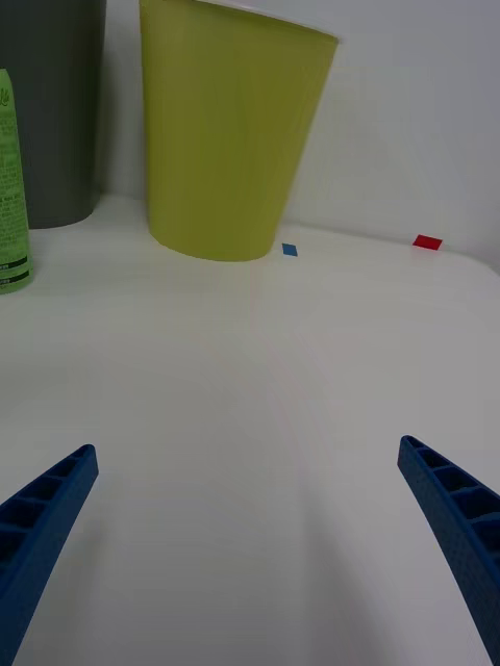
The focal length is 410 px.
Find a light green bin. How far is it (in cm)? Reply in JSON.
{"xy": [228, 119], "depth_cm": 37.5}
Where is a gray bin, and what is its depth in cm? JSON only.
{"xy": [52, 63], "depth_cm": 36.3}
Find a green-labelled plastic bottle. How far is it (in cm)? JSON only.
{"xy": [16, 266], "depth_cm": 32.8}
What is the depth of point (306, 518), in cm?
21.8
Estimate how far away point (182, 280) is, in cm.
41.3
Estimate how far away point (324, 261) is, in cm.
52.6
